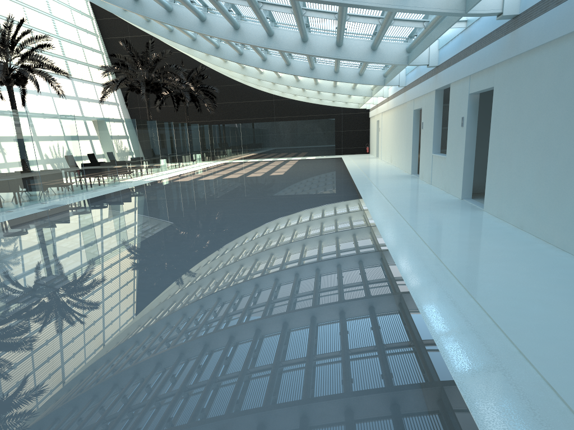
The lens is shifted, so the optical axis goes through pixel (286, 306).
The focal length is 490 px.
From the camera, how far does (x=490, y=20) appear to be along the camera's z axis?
898cm

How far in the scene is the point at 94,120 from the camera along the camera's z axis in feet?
60.6

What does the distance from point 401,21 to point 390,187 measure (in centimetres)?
477

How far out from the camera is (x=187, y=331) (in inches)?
173

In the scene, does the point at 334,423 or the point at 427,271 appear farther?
the point at 427,271

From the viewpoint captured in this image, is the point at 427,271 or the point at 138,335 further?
the point at 427,271

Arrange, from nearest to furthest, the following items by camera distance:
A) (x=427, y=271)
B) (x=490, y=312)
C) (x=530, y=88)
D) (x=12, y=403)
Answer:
(x=12, y=403) < (x=490, y=312) < (x=427, y=271) < (x=530, y=88)

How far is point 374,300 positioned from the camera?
497 cm

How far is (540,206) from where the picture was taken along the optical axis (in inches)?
277

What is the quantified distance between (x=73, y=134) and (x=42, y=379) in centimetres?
1581

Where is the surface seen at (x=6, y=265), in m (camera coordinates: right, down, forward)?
(-4.18, -0.61, 7.28)

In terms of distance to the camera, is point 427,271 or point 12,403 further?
point 427,271

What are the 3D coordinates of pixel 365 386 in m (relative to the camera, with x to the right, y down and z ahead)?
(0.53, 0.54, 3.30)

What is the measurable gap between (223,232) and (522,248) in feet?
16.5

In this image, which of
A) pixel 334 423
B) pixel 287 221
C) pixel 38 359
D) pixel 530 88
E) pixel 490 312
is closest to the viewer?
pixel 334 423

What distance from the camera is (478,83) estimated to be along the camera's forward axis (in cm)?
992

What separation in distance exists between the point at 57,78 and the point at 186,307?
99.1 ft

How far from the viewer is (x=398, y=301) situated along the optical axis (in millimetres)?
4901

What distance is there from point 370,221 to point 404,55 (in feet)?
22.5

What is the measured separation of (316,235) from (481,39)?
17.7 ft

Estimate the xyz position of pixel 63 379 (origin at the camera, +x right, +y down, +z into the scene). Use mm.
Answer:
(-1644, 546, 3597)

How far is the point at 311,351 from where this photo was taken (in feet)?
12.7

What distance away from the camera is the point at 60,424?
3.02 m
